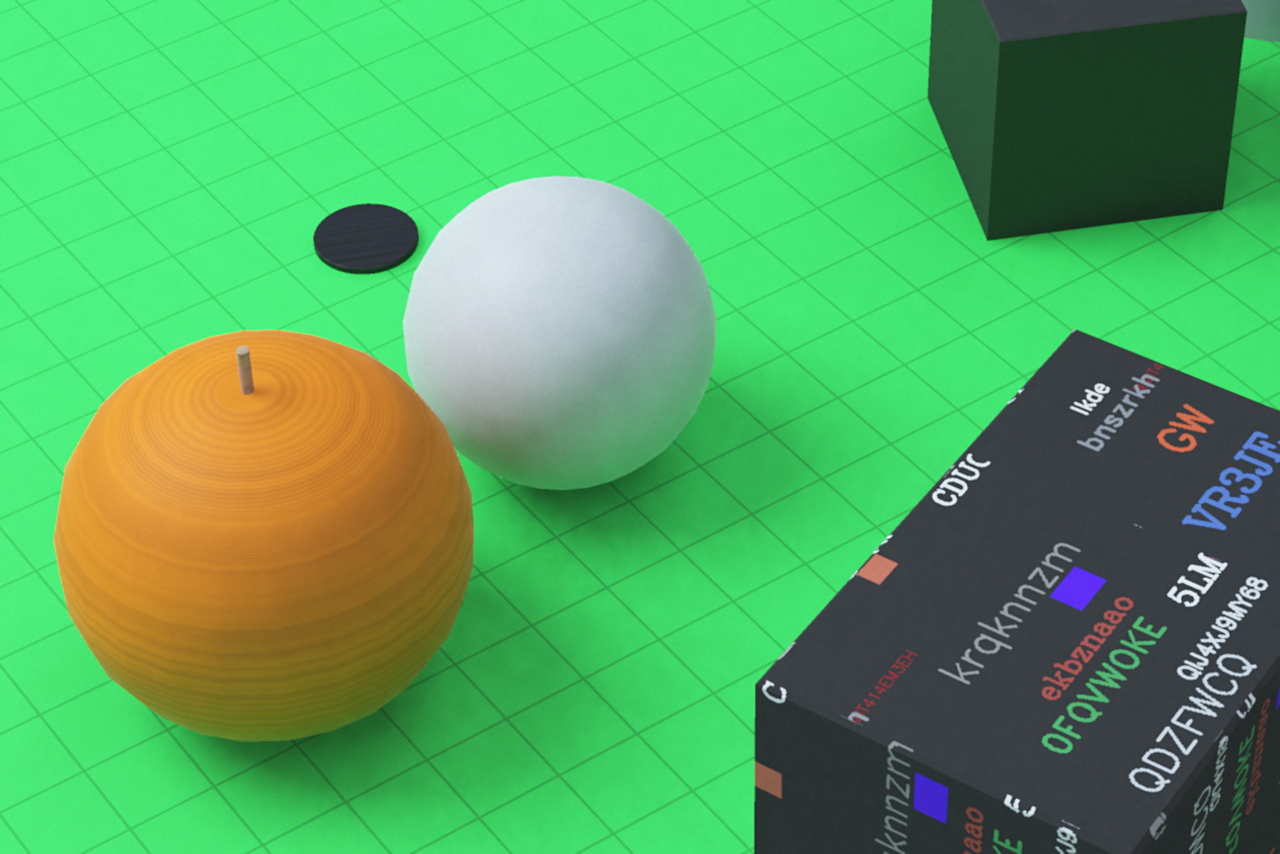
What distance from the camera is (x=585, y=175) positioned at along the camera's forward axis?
32.16 inches

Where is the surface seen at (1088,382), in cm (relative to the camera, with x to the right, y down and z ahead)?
(6.7, -0.7, 50.4)

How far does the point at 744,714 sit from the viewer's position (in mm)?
683

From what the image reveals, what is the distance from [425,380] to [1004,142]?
0.16 meters

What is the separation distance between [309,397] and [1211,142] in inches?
9.84

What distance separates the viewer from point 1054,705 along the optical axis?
45.5 cm

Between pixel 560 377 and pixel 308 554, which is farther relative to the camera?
pixel 560 377

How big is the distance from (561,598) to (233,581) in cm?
9.9

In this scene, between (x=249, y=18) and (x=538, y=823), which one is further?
(x=249, y=18)

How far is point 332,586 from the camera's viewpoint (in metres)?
0.63

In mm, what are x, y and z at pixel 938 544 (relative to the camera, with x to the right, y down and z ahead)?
(42, 17, 478)

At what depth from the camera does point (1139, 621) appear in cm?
46.6

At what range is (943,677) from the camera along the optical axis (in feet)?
1.51

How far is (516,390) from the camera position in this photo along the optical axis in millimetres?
692

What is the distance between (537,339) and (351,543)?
7.5 cm

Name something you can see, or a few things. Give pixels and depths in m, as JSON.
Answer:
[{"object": "coin", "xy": [366, 238], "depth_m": 0.797}]

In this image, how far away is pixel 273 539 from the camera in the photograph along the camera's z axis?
0.63 meters

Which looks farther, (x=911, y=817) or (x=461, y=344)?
(x=461, y=344)
